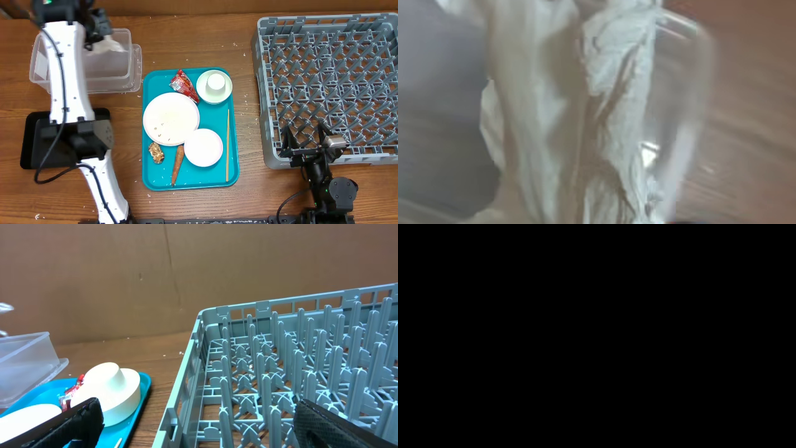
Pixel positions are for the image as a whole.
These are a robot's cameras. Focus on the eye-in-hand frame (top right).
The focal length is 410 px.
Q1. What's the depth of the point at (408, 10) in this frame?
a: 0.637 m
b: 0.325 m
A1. b

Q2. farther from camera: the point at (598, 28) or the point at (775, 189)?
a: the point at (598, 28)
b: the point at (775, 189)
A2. b

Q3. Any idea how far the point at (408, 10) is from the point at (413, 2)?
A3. 0.008 m

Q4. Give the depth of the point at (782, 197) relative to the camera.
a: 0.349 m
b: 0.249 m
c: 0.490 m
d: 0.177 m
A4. a

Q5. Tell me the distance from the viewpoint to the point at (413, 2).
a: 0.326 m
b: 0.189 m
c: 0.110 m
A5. a

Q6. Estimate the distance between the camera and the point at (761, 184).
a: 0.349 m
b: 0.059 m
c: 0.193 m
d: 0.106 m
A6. a

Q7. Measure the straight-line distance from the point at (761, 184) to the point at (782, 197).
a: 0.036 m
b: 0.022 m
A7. b

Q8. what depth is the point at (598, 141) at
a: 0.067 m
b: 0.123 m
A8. b

